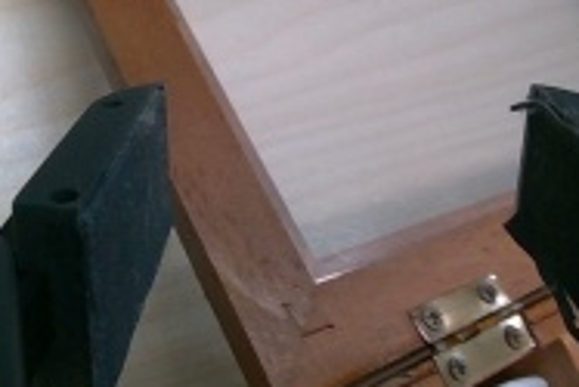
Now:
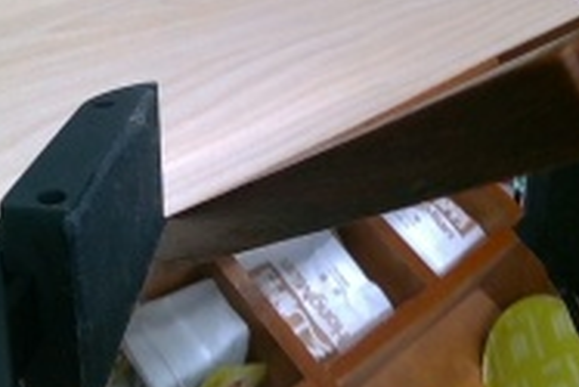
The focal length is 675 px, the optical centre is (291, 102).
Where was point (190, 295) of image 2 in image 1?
out of view
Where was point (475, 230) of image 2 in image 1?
out of view
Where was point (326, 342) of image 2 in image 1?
out of view
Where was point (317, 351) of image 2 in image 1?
out of view
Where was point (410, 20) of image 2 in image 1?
out of view
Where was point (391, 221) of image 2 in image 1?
out of view
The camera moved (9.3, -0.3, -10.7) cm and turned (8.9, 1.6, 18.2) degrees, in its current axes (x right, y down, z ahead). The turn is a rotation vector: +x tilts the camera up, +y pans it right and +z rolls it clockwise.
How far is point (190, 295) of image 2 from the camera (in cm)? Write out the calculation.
Match in image 1: out of view, so can't triangulate
Estimated depth ≈ 23.0 cm
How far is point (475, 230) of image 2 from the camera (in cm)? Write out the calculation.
Match in image 1: out of view, so can't triangulate
Estimated depth ≈ 29.6 cm
